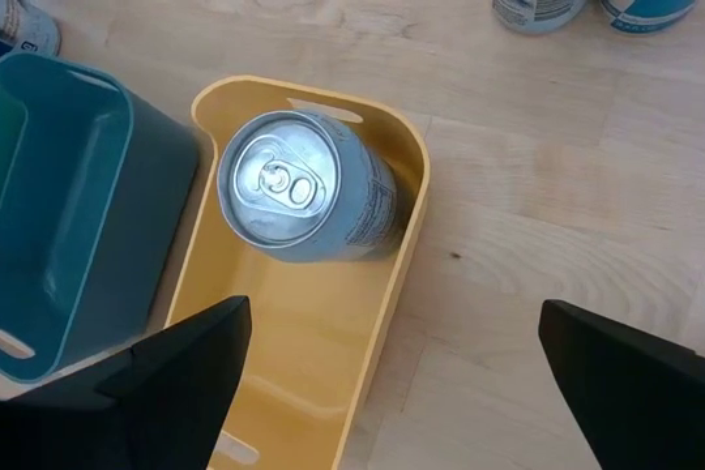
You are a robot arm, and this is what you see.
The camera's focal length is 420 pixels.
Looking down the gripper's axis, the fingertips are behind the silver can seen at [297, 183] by 6 centimeters.
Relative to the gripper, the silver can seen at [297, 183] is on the left.
